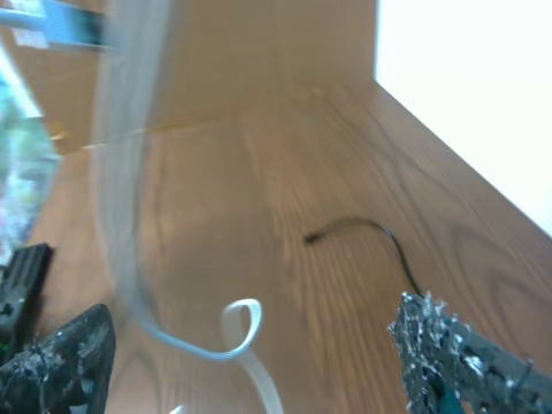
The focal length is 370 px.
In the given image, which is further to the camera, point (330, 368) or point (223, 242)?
point (223, 242)

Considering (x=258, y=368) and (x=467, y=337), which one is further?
(x=258, y=368)

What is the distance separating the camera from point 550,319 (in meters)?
0.444

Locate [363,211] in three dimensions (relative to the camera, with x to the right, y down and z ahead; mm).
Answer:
(138, 6, 609)

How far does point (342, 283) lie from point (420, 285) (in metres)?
0.098

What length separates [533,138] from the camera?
1.709 feet

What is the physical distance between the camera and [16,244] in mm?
1036

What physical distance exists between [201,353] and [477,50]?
1.925 ft

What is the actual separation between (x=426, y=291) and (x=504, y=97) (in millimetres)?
302

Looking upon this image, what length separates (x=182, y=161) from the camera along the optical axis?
0.788 metres

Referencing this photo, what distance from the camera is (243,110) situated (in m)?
0.926

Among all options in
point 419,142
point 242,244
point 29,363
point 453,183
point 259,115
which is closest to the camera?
point 29,363

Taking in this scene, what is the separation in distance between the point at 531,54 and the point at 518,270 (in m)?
0.273

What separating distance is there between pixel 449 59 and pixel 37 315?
775mm

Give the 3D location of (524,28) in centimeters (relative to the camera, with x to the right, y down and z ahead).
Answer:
(31.2, -22.5, 49.3)

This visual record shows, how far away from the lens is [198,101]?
891mm

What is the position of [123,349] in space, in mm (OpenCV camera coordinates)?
(-199, 185, 471)

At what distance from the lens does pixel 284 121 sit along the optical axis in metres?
0.859

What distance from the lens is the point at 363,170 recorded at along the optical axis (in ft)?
2.251

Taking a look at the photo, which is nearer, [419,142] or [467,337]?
[467,337]

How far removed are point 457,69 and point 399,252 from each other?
330mm

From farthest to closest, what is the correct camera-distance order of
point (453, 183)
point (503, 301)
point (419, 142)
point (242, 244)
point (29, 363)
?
point (419, 142), point (453, 183), point (242, 244), point (503, 301), point (29, 363)

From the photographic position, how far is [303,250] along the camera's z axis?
1.847 ft
